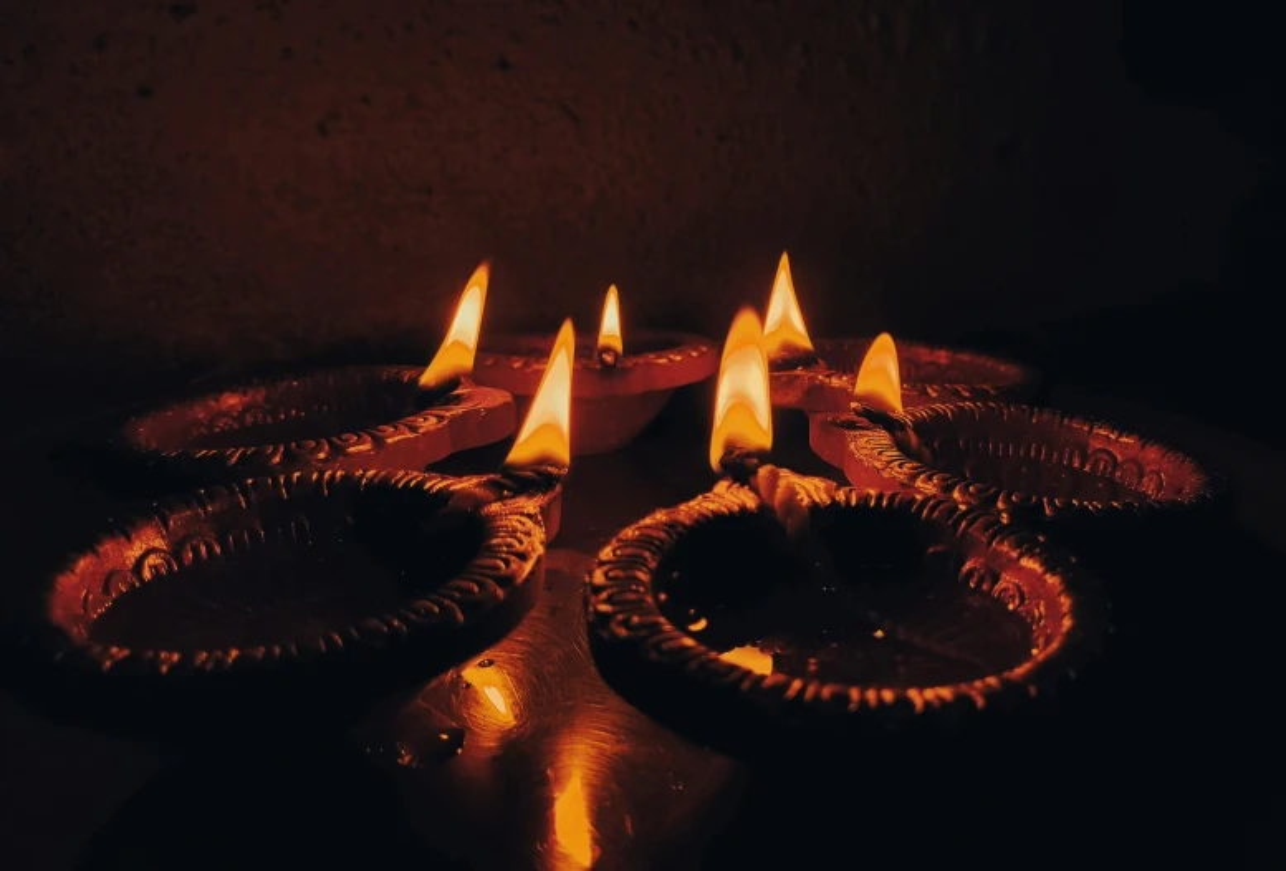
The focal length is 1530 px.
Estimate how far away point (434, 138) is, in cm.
29.9
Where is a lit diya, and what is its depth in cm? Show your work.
Location: (300, 585)
Endpoints: (27, 674), (558, 500)
Apparent size = √((558 − 27)² + (674 − 500)²) = 559 px
True size ≈ 7.1 cm
Depth = focal length × true size / apparent size = 1530 × 7.1 / 559 = 19.4 cm
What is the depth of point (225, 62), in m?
0.281
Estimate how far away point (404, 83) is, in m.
0.294
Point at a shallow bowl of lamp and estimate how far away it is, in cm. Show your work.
Location: (836, 616)
Endpoints: (588, 616), (1104, 621)
Apparent size = √((1104 − 588)² + (621 − 616)²) = 516 px
True size ≈ 6.4 cm
Depth = focal length × true size / apparent size = 1530 × 6.4 / 516 = 19.0 cm
